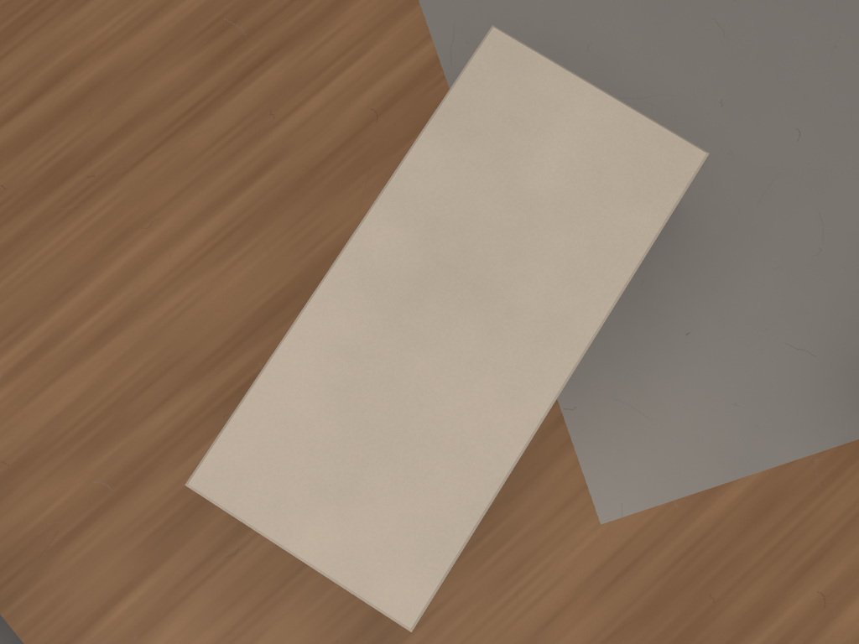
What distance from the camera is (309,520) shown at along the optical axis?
0.42 metres

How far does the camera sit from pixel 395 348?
1.414 ft

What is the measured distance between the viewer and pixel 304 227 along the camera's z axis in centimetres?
49.5

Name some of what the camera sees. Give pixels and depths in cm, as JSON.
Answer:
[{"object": "box", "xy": [448, 326], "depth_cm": 43.3}]

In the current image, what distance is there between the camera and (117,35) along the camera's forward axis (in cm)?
50.9

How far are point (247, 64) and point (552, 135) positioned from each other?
0.13 metres

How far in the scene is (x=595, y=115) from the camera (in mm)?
447

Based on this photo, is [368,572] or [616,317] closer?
[368,572]

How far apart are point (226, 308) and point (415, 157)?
0.09m

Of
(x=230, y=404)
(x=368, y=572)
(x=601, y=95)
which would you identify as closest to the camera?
(x=368, y=572)

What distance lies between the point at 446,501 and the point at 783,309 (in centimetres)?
14.8

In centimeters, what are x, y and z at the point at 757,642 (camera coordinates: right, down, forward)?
(10.9, 10.7, 46.6)

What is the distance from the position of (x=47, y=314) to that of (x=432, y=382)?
14.8cm

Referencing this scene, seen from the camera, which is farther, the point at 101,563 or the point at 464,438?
the point at 101,563

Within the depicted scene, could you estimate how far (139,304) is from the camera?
489 millimetres

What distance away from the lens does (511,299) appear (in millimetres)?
434

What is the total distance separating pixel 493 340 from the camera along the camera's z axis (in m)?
0.43

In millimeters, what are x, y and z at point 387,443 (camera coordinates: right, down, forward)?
(-13, 37, 425)
